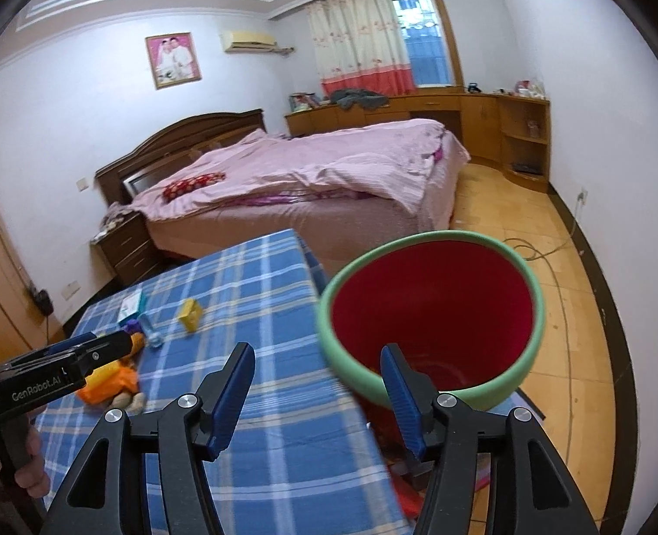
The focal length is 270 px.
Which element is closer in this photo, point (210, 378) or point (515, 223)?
point (210, 378)

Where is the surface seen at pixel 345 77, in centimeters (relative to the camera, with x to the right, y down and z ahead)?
(23.6, -250.9, 289.9)

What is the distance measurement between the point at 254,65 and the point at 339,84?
1148mm

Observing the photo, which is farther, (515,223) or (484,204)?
(484,204)

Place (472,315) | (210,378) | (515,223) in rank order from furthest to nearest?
(515,223)
(472,315)
(210,378)

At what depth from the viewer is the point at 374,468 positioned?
0.495ft

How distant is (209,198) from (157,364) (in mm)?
1161

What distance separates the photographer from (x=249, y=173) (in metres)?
1.466

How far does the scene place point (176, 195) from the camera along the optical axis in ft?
5.021

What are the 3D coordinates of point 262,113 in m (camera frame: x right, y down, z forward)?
(-0.810, -1.937, 2.902)

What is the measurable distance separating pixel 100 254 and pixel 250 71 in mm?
2718

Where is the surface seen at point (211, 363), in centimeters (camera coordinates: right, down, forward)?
(-13.2, 10.7, 27.0)

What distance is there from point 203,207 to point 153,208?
694 mm

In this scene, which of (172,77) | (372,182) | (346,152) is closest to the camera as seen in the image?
(372,182)

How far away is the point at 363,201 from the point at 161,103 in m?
2.354

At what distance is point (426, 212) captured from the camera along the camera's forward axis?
778 millimetres

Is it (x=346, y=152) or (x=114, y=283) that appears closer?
(x=346, y=152)

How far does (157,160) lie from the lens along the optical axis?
74.69 inches

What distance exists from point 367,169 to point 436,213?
299 mm

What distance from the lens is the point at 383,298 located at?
1.198ft

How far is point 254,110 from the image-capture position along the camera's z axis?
274.5cm

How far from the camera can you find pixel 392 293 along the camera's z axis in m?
0.368

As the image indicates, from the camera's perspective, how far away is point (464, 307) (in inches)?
13.75
